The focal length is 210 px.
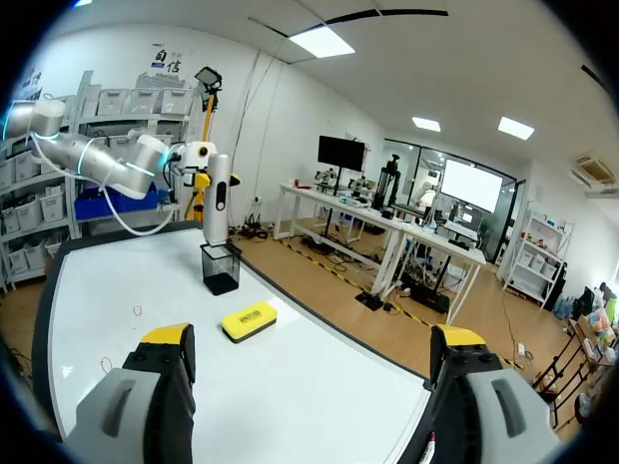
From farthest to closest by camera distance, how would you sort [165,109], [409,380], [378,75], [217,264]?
1. [378,75]
2. [165,109]
3. [217,264]
4. [409,380]

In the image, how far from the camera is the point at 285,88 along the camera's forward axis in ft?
8.72

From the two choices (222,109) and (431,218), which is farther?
(431,218)

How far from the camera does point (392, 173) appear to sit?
3.92 m

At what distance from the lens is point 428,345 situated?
1.32 m

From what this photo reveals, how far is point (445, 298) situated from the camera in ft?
6.30

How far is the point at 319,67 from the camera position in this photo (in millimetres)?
2533

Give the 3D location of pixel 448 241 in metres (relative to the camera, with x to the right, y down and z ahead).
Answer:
(1.214, 0.080, 1.547)

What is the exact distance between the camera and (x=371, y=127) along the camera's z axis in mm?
4721

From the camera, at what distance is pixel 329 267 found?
2.36m

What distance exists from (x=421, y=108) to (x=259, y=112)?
2.93 m

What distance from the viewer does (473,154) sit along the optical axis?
3.98m

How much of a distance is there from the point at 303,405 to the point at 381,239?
3811mm

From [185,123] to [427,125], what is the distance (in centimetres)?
451.7

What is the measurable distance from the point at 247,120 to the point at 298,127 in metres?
0.95

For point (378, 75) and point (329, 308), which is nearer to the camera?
point (329, 308)

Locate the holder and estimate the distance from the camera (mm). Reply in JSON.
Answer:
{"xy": [220, 269], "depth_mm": 421}

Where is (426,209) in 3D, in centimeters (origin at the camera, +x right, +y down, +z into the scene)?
(160.4, -32.4, 255.6)
